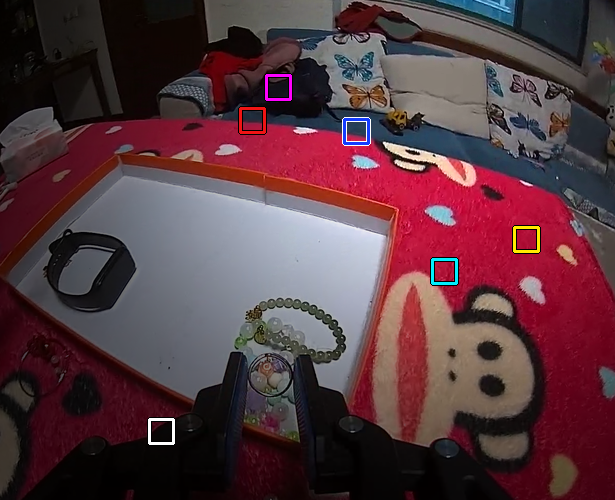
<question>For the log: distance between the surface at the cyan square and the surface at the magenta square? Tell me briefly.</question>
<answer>Somewhere around 132.7 centimeters.</answer>
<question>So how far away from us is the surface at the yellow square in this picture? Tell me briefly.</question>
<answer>27.9 centimeters from the camera.</answer>
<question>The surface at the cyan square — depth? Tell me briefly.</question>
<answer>Close to 24.1 centimeters.</answer>
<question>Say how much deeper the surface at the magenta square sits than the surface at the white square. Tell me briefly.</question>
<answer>The gap is 124.2 centimeters.</answer>
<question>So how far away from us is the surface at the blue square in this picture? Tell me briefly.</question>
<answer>About 122.8 centimeters.</answer>
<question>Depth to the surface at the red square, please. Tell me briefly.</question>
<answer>Around 124.8 centimeters.</answer>
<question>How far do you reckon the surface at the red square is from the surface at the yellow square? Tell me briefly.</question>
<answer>Roughly 119.6 centimeters.</answer>
